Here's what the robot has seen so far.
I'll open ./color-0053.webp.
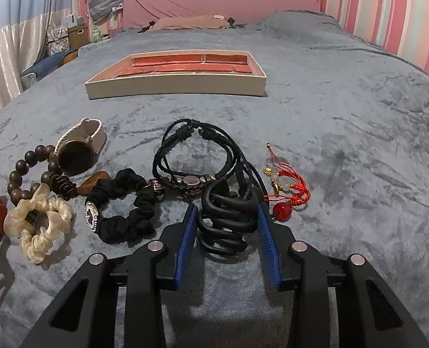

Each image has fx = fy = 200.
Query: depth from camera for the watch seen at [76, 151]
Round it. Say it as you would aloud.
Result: Seventeen centimetres
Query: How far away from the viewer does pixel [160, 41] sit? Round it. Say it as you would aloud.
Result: Seventy-eight centimetres
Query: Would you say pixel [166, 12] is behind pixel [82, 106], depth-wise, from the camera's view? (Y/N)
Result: Y
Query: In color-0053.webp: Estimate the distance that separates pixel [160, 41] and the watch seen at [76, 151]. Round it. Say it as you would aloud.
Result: Eighty-seven centimetres
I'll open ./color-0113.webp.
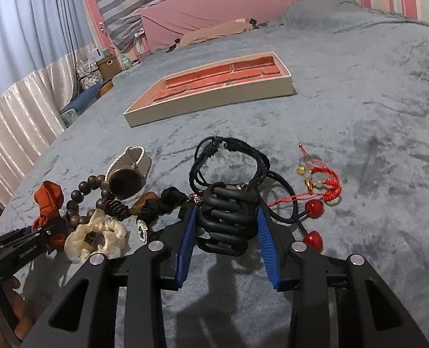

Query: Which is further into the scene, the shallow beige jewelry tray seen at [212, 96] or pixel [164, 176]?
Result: The shallow beige jewelry tray seen at [212, 96]
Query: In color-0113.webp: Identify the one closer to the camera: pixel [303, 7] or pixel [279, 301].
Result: Pixel [279, 301]
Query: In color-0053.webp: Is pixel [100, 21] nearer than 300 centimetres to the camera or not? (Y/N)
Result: Y
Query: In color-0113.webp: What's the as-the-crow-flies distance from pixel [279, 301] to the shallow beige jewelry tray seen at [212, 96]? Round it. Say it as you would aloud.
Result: Thirty-one centimetres
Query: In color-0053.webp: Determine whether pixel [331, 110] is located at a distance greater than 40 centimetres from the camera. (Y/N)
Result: N
